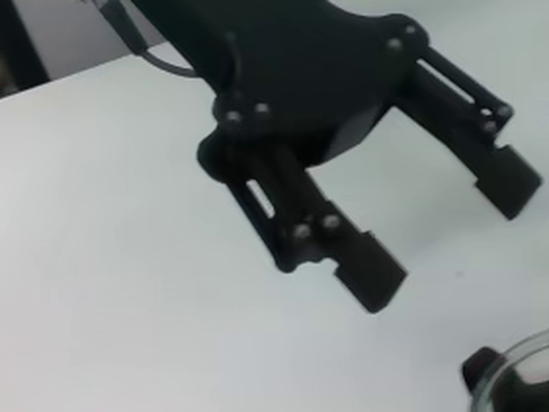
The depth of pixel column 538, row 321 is 0.469 m.
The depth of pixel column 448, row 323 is 0.484 m.
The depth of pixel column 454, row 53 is 0.635 m.
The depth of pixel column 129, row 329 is 0.544 m.
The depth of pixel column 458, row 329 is 0.479 m.
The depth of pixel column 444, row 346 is 0.474 m.
